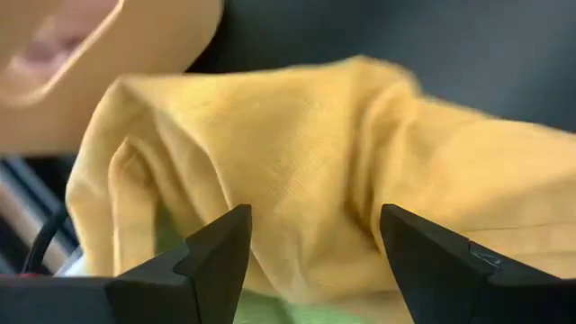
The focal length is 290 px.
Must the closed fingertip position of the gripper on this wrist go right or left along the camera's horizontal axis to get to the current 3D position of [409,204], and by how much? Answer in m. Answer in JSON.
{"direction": "right", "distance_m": 0.042}

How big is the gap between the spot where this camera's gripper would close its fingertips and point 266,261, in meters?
0.036

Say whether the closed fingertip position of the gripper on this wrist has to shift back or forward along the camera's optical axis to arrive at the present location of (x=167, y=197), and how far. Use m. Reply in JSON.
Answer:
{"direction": "forward", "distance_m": 0.028}

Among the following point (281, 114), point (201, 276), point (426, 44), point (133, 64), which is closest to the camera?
point (201, 276)

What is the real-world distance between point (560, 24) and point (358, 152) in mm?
154

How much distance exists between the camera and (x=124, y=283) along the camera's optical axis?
3.7 cm

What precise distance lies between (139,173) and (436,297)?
127 mm

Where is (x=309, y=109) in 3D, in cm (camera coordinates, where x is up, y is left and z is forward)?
(2.4, -0.8, 12.7)

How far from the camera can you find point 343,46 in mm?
187

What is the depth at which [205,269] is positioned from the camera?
6.3cm

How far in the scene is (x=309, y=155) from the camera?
4.90 inches

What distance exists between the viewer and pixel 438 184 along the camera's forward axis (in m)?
0.131

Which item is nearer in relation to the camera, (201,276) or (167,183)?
(201,276)

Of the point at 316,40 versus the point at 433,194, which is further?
the point at 316,40

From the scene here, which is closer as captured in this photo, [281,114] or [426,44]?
[281,114]

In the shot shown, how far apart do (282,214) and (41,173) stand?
190mm

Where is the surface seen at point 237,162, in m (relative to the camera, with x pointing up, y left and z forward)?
(0.001, 0.022, 0.122)

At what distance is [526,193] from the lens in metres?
0.127

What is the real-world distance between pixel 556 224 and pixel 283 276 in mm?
123

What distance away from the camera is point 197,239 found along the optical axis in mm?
74

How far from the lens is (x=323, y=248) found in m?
0.127

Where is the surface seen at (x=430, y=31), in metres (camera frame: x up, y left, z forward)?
(0.083, -0.087, 0.181)

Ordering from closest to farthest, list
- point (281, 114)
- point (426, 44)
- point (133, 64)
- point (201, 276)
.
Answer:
point (201, 276), point (281, 114), point (133, 64), point (426, 44)

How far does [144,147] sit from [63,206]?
0.379 feet

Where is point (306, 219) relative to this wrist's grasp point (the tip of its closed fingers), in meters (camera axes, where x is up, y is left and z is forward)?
(-0.003, 0.004, 0.012)

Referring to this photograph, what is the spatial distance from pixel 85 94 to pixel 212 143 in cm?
7.8

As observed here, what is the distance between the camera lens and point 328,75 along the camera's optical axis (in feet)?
0.442
